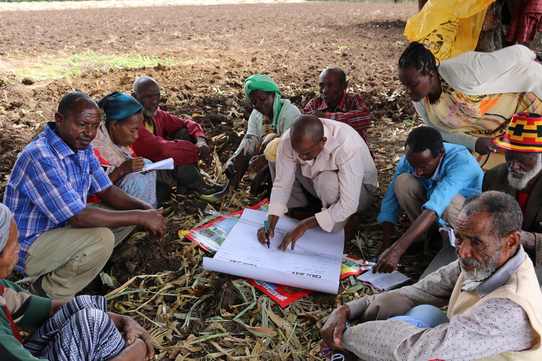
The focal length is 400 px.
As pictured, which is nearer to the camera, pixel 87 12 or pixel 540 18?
pixel 540 18

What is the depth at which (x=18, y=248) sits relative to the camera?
1.79m

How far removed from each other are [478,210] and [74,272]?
8.31 ft

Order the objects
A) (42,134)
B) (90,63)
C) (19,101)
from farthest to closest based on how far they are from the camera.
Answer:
(90,63) > (19,101) > (42,134)

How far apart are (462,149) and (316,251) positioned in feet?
4.46

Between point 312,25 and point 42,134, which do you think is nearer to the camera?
point 42,134

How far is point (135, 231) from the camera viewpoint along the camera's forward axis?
3596mm

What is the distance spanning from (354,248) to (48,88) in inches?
244

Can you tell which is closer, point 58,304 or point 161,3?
point 58,304

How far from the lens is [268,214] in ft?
11.1

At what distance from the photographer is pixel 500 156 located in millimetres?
3369

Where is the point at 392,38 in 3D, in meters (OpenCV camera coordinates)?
(3.53, -4.13, 11.54)

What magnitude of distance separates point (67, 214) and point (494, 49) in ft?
14.7

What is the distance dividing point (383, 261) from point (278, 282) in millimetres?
761

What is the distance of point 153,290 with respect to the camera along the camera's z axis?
2.99 metres

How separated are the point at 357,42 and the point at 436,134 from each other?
29.5ft

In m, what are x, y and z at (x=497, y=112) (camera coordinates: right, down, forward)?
(1.88, -0.56, 3.28)

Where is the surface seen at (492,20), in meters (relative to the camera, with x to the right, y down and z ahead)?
(2.17, -1.57, 3.87)

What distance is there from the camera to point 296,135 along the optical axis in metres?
2.95

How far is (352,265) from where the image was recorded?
10.2ft

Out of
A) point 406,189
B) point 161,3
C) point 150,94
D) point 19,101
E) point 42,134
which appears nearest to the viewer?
point 42,134

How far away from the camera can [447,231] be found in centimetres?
299

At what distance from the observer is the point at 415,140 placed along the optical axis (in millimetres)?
2852
